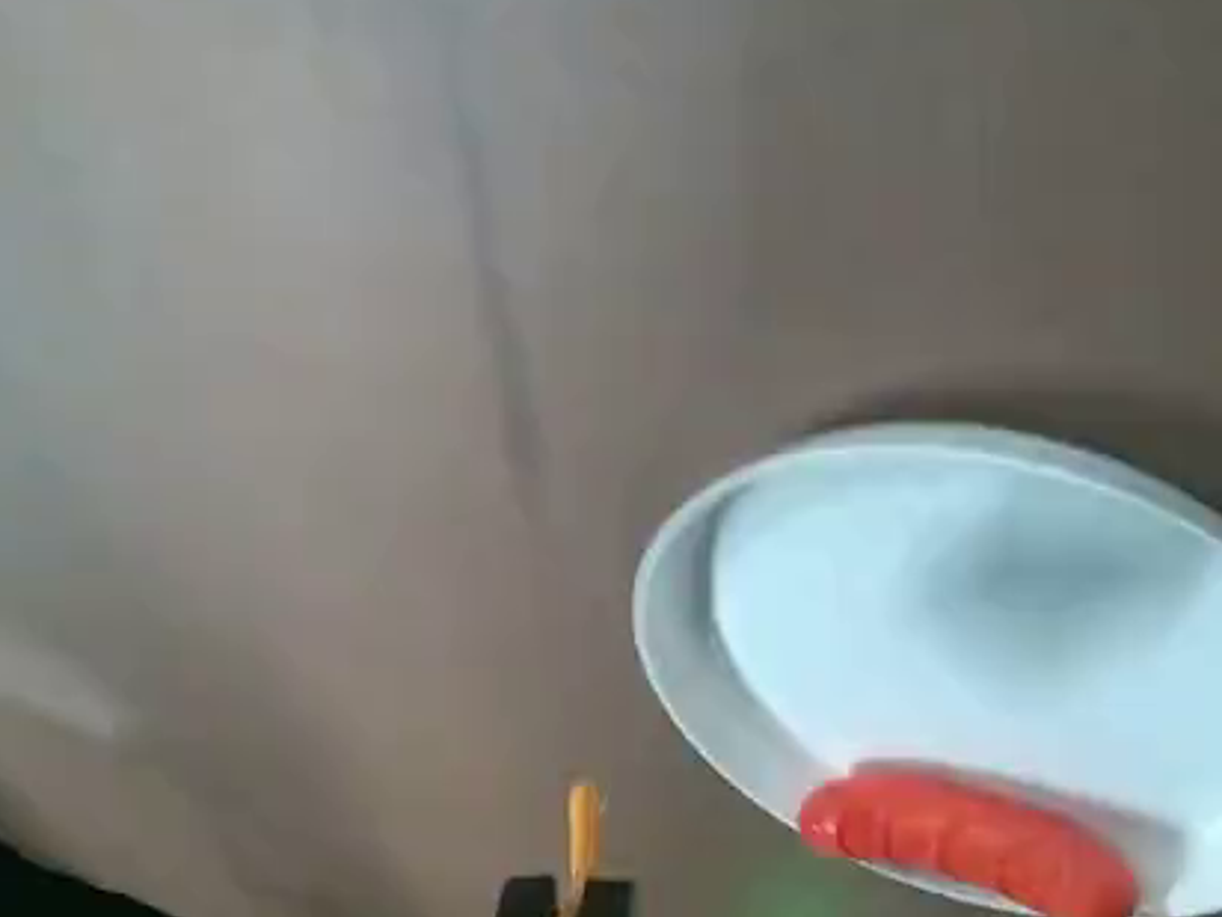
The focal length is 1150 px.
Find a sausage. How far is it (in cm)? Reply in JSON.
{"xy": [894, 814], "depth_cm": 34.2}
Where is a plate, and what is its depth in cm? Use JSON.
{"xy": [995, 606], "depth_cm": 29.2}
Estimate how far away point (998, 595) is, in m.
0.29
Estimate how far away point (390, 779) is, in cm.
52.4
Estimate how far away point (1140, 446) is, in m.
0.25
